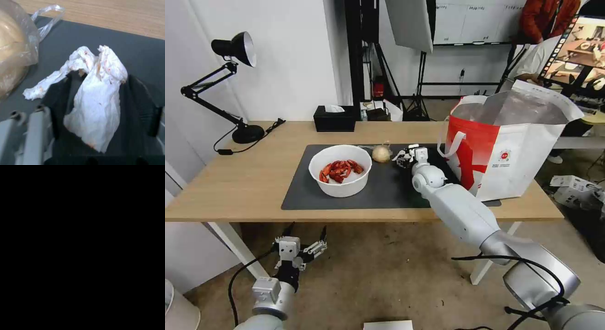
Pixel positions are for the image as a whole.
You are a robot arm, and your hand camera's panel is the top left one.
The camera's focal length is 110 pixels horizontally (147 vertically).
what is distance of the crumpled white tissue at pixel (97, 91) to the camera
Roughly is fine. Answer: The crumpled white tissue at pixel (97, 91) lies at roughly 4 inches from the camera.
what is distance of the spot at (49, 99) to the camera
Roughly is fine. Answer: The spot at (49, 99) lies at roughly 4 inches from the camera.
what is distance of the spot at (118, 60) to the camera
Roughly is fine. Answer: The spot at (118, 60) lies at roughly 4 inches from the camera.
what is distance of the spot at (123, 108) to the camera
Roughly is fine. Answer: The spot at (123, 108) lies at roughly 5 inches from the camera.
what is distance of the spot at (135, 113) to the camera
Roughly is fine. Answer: The spot at (135, 113) lies at roughly 4 inches from the camera.
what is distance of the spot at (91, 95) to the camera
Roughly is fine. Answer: The spot at (91, 95) lies at roughly 4 inches from the camera.
